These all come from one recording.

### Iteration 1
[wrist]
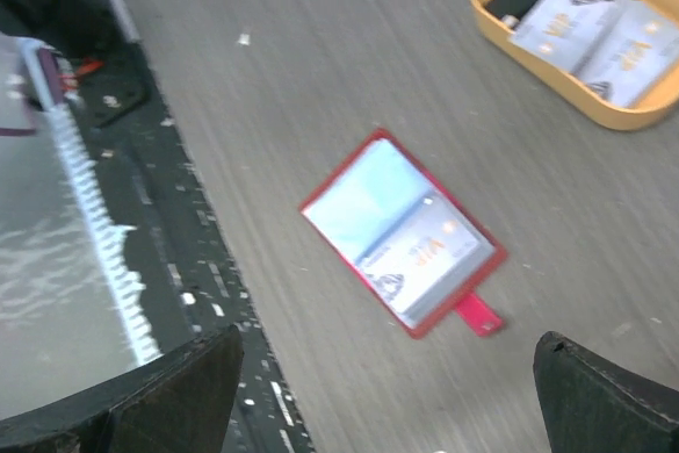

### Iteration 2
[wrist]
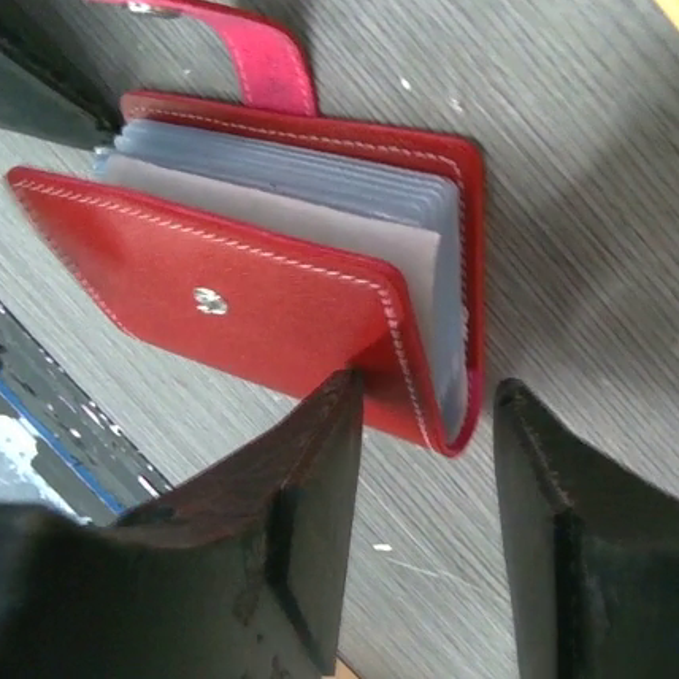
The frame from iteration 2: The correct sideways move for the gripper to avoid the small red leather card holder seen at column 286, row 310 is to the right.
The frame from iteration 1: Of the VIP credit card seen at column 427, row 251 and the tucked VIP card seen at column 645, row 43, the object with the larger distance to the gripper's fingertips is the tucked VIP card.
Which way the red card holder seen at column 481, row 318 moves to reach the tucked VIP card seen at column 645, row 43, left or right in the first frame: right.
